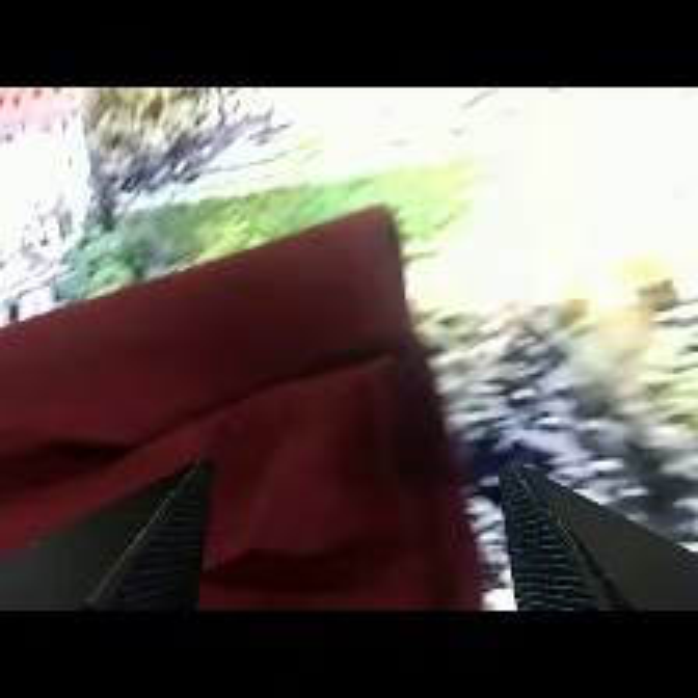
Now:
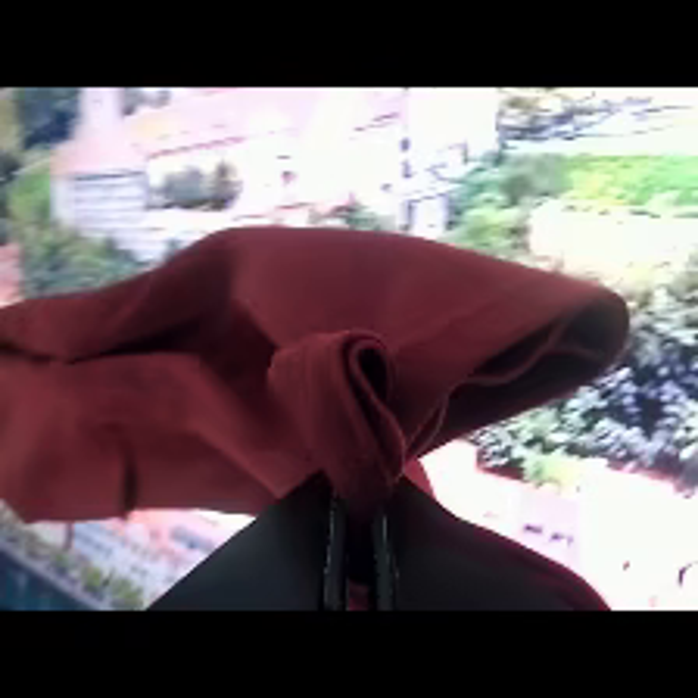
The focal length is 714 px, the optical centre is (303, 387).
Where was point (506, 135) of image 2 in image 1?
[111, 188]
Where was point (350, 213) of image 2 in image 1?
out of view
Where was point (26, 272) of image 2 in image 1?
out of view
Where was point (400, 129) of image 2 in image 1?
out of view
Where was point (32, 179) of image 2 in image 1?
out of view
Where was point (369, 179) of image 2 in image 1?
out of view
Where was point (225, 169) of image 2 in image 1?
out of view
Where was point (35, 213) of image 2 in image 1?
out of view
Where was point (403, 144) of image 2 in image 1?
out of view
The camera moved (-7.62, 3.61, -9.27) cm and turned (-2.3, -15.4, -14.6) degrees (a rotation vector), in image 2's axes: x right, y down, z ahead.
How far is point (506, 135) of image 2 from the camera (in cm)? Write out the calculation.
In image 1: (111, 188)
Lens distortion: small
Corrected for the turn = (111, 188) rotated by (2.3, 15.4, 14.6) degrees = (363, 145)
Disparity in x = 363 - 506 = -143 px
Pixels from centre = 363 - 303 = 60 px
Depth = (focal length * move right - pixels from centre * move ahead) / disparity = (714 * (-7.62) - 60 * (-9.27)) / (-143) = (-5440.68 - (-556.2)) / (-143) = -4884.48 / (-143) = 34.2 cm
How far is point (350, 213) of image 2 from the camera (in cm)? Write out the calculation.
In image 1: out of view, so can't triangulate
Depth by eye: about 39.4 cm
